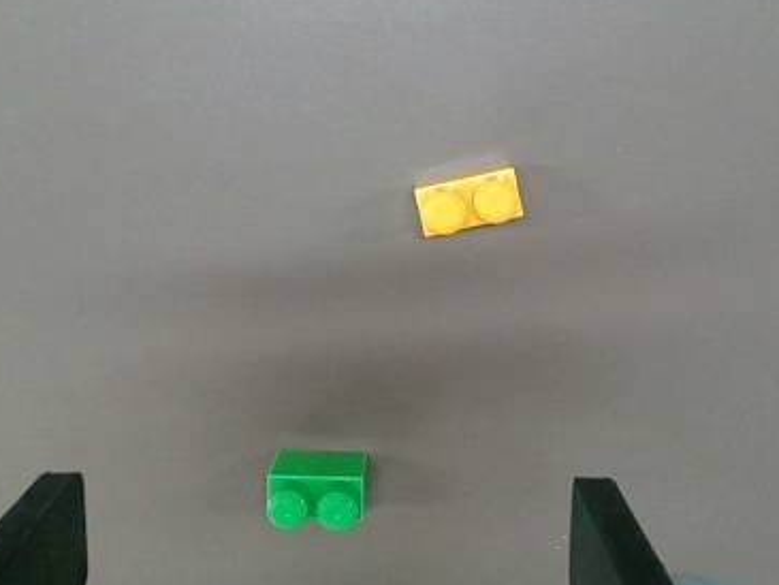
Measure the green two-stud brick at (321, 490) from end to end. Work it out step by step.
Physical span ≈ 6.3 cm
Opposite edges: (267, 488), (365, 492)
Apparent span = √((365 − 267)² + (492 − 488)²) = 98 px
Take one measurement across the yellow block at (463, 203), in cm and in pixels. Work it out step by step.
Physical span ≈ 6.0 cm
Opposite edges: (418, 213), (516, 192)
Apparent span = √((516 − 418)² + (213 − 192)²) = 100 px
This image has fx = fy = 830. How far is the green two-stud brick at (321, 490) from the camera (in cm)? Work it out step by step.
Distance from the camera = focal length × physical span ÷ apparent span = 830 × 6.3 ÷ 98 = 53.4 cm
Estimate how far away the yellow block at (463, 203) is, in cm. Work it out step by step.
Distance from the camera = focal length × physical span ÷ apparent span = 830 × 6.0 ÷ 100 = 49.8 cm
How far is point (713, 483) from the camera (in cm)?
56.1
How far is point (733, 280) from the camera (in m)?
0.543
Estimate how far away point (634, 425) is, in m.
0.557
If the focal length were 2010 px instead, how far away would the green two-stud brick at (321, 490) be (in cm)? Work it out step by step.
Distance from the camera = focal length × physical span ÷ apparent span = 2010 × 6.3 ÷ 98 = 129.2 cm
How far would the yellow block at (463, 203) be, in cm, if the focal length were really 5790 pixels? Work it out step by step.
Distance from the camera = focal length × physical span ÷ apparent span = 5790 × 6.0 ÷ 100 = 347.4 cm
